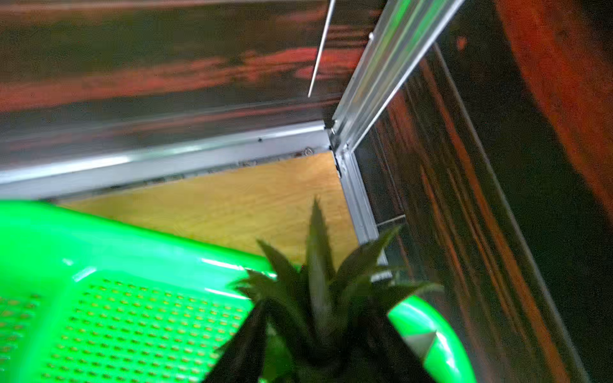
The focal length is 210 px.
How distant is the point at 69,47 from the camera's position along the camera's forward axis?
13.9cm

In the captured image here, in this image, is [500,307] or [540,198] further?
[500,307]

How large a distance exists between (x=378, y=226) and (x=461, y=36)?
198 millimetres

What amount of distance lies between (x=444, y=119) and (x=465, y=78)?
3.0 cm

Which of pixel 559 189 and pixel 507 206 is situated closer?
pixel 559 189

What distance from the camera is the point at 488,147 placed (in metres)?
0.145

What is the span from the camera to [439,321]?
153mm

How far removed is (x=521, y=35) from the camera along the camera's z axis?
0.387 feet

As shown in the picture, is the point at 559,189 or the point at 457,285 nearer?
the point at 559,189

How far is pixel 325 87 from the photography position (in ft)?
0.818

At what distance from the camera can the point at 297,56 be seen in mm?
198

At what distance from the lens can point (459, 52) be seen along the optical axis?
0.152m

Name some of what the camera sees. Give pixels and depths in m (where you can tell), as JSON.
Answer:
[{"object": "leafy crown", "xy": [318, 265]}, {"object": "green basket", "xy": [132, 265], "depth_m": 0.199}]

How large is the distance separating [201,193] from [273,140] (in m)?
0.109

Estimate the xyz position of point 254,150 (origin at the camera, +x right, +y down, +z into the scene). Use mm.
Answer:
(-72, -47, 277)

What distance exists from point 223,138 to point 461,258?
0.278 metres

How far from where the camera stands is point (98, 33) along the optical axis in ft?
0.447

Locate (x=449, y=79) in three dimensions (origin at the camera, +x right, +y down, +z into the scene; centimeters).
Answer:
(10.5, -7.8, 16.2)
